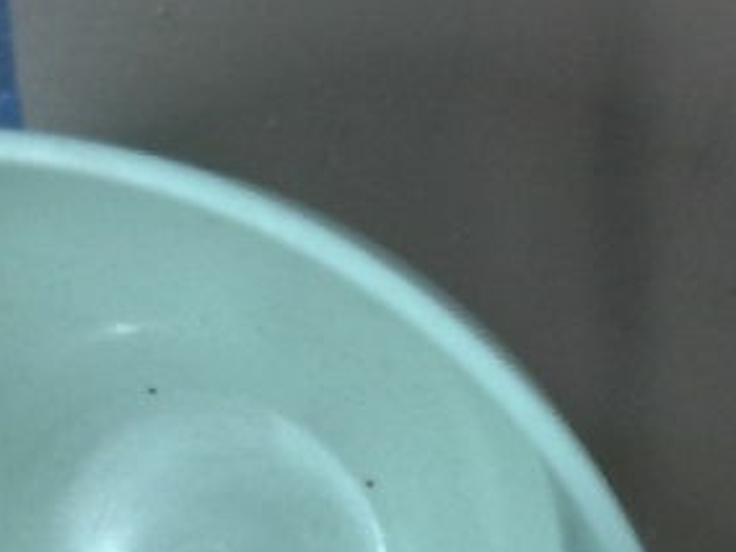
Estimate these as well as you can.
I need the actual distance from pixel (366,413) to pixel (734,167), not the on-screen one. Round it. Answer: About 2 inches
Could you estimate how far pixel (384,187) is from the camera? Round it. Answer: About 6 inches
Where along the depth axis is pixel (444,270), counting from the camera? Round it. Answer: About 6 inches
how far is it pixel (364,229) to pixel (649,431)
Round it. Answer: About 2 inches
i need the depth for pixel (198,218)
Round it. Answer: About 6 inches
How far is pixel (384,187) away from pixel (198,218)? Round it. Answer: About 1 inch
